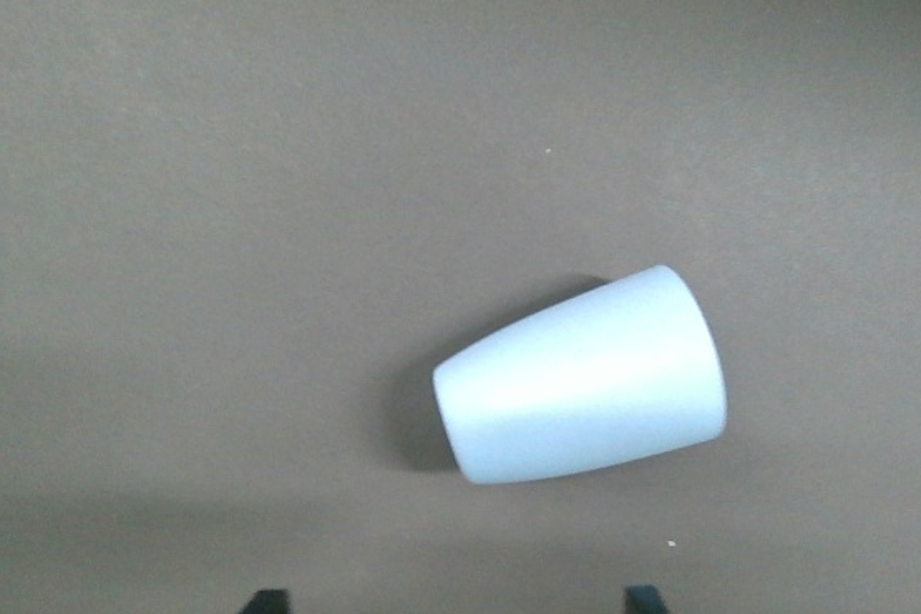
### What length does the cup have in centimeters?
10.5

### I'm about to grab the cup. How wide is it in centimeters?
6.9

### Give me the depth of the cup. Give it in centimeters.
24.1

